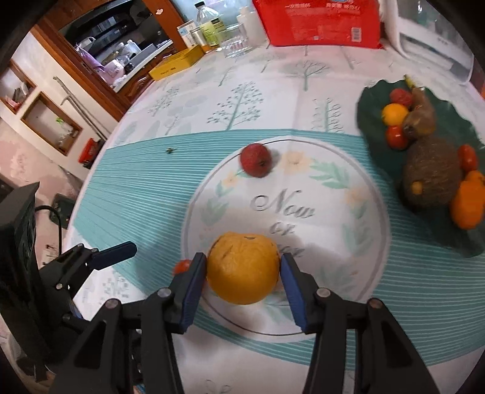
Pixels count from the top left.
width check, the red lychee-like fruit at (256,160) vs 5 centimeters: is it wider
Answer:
no
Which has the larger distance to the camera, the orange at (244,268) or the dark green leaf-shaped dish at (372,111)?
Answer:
The dark green leaf-shaped dish is the more distant one.
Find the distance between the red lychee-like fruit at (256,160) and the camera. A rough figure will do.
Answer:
That's 0.17 meters.
